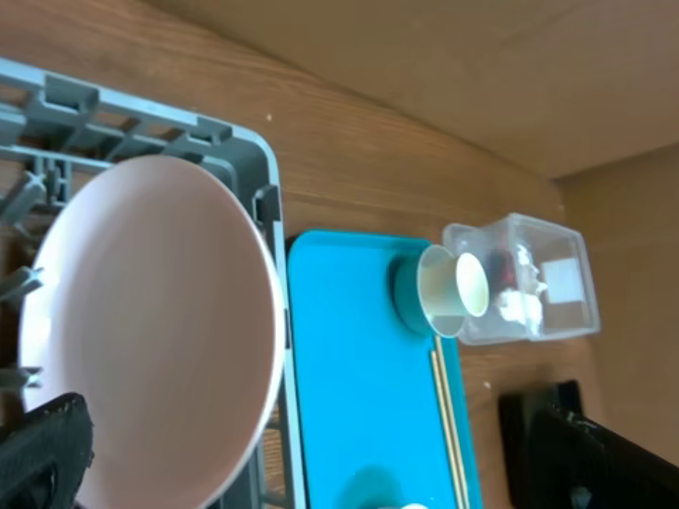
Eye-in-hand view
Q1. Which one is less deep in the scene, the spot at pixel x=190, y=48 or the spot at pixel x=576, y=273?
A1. The spot at pixel x=190, y=48

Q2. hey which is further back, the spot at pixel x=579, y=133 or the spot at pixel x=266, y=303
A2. The spot at pixel x=579, y=133

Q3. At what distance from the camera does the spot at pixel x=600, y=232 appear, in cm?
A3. 115.5 cm

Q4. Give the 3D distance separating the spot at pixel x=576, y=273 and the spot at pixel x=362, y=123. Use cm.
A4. 53.2 cm

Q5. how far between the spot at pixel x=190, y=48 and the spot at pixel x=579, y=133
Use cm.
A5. 74.1 cm

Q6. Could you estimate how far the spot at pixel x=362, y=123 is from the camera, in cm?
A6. 63.5 cm

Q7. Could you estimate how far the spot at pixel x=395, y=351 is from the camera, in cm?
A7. 58.0 cm

